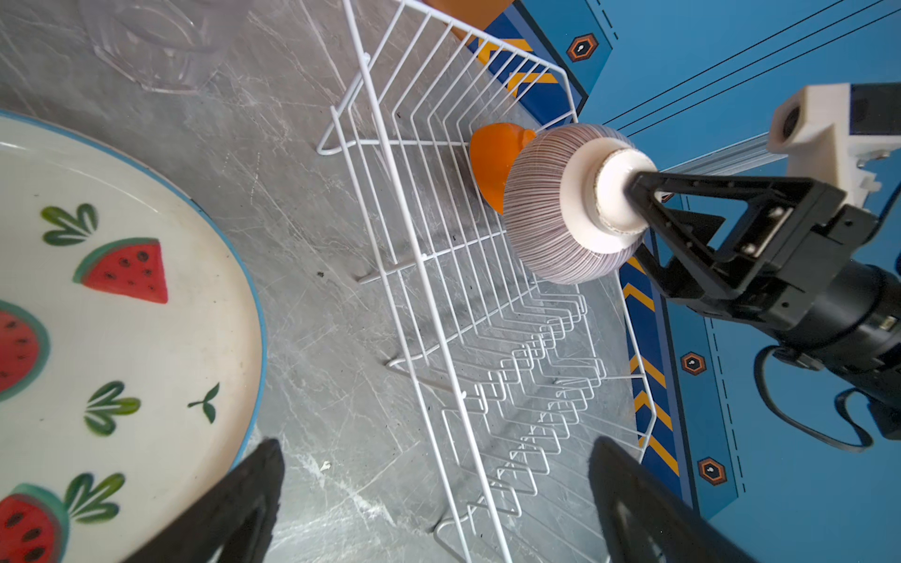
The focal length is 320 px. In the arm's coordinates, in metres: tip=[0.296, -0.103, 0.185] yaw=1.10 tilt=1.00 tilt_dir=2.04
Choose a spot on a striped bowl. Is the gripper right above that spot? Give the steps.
Striped bowl: at (551, 204)
Going straight down, the gripper lands at: (262, 410)
Offset right in the image ≈ 0.117 m
Offset up in the image ≈ 0.125 m
Image right, in the arm's axes = (cos(yaw), sin(yaw)) = (cos(1.10), sin(1.10)) = (0.454, 0.891)
Image up, in the arm's axes = (-sin(yaw), cos(yaw)) = (-0.891, 0.454)
Move = offset right × image right + offset up × image up = 0.117 × (0.454, 0.891) + 0.125 × (-0.891, 0.454) = (-0.058, 0.161) m
Target = tip + move = (0.296, -0.103) + (-0.058, 0.161) = (0.238, 0.058) m
Length of the move = √((-0.058)² + 0.161²) = 0.171 m
Lined up (within 0.02 m)? 0.171 ≥ 0.02, so no
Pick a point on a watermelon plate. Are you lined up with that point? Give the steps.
Watermelon plate: at (122, 317)
Going straight down, the gripper lands at: (262, 410)
Offset right in the image ≈ -0.079 m
Offset up in the image ≈ 0.049 m
Image right, in the arm's axes = (cos(yaw), sin(yaw)) = (cos(1.10), sin(1.10)) = (0.454, 0.891)
Image up, in the arm's axes = (-sin(yaw), cos(yaw)) = (-0.891, 0.454)
Move = offset right × image right + offset up × image up = -0.079 × (0.454, 0.891) + 0.049 × (-0.891, 0.454) = (-0.080, -0.048) m
Target = tip + move = (0.296, -0.103) + (-0.080, -0.048) = (0.216, -0.151) m
Length of the move = √((-0.080)² + (-0.048)²) = 0.093 m
Lined up (within 0.02 m)? 0.093 ≥ 0.02, so no
